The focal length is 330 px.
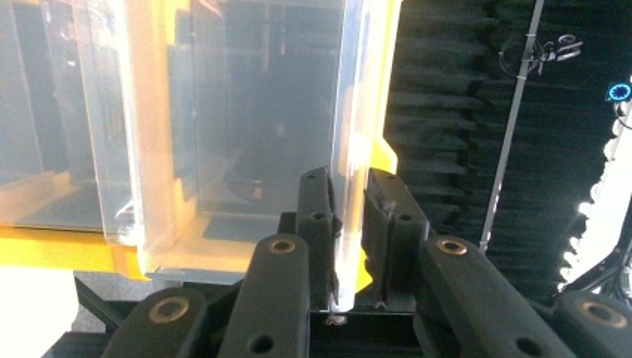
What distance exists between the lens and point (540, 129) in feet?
6.41

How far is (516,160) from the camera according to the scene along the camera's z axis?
2.02m

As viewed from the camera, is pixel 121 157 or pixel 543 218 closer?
pixel 121 157

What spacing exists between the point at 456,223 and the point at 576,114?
0.95 metres

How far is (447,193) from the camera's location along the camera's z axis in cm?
202.7

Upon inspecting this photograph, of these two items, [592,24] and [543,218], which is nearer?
[592,24]

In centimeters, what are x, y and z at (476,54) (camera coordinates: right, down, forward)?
(86.4, -66.6, 173.2)

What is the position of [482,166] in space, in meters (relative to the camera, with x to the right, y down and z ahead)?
(1.015, -0.073, 1.966)

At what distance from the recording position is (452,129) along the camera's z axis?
6.116ft

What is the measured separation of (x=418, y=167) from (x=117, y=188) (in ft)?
6.40

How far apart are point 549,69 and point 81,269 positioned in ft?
7.65

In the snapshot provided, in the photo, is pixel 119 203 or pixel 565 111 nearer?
pixel 119 203

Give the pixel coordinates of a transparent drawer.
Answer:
(351,149)

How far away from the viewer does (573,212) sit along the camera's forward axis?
7.122 ft

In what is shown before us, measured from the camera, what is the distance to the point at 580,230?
2222mm

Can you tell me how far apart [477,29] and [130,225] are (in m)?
1.98

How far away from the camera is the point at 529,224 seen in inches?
85.77

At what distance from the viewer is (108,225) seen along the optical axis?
0.13 m
